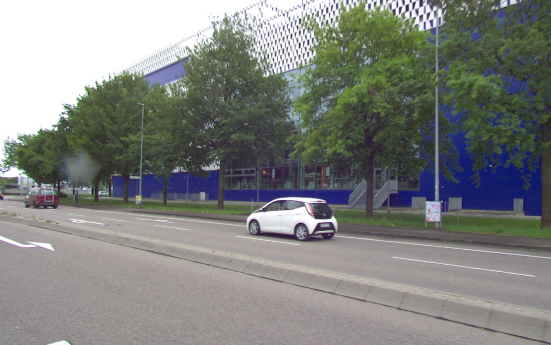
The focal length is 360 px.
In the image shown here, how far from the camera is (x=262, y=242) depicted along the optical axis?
1150 centimetres

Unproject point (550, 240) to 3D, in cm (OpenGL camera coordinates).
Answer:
(989, -235, -1261)

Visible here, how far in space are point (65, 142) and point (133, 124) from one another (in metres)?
14.6

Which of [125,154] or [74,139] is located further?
[74,139]

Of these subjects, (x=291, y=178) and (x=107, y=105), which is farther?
(x=291, y=178)

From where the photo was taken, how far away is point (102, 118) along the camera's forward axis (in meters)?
42.5

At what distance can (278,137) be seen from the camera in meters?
33.2

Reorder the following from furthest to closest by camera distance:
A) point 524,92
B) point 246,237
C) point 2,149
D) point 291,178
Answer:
1. point 2,149
2. point 291,178
3. point 524,92
4. point 246,237

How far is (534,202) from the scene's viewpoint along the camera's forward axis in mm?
28035

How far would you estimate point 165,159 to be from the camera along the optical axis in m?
37.5

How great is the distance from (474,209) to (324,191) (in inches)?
649

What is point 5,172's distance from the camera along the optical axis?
74224mm

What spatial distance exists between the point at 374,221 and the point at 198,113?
18.5m

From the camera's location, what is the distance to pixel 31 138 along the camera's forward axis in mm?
74961

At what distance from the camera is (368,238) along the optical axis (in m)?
13.7

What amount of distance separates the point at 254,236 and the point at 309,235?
2644 millimetres

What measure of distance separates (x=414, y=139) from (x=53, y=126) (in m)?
48.5

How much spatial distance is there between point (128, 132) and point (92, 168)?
15.1 m

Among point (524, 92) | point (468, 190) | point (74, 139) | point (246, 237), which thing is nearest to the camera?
point (246, 237)

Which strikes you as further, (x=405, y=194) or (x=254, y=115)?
(x=405, y=194)

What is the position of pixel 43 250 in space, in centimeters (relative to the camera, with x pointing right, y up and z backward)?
(-571, -188, -919)

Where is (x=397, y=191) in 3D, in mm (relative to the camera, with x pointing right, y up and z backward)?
(12392, -1913, -36176)

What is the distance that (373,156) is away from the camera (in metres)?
23.2
